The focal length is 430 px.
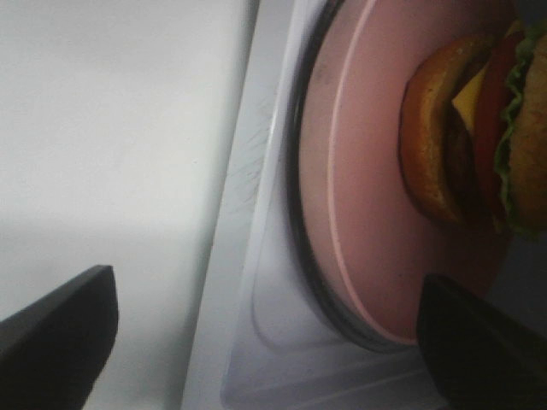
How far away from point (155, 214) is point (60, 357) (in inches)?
4.76

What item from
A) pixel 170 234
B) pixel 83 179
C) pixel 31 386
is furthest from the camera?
pixel 170 234

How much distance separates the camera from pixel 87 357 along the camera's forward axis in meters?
0.101

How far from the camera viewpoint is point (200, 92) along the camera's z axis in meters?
0.219

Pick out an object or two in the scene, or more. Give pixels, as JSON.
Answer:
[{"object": "plate", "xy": [367, 188]}, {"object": "burger", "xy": [479, 137]}]

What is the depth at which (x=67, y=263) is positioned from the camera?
0.599ft

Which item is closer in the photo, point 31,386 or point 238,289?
point 31,386

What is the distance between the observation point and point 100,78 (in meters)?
0.187

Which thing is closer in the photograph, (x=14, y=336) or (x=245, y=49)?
(x=14, y=336)

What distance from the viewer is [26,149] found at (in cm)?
17.0

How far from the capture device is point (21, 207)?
17.0 cm

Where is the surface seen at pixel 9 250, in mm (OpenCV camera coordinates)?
(-103, 24, 168)

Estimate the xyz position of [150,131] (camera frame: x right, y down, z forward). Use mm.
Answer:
(-58, -27, 202)

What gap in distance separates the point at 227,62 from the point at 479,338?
18.1cm

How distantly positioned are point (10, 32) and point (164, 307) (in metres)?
0.136

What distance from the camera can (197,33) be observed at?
8.51 inches

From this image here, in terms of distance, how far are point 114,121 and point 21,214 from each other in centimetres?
5.3

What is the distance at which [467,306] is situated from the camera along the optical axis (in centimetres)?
10.0
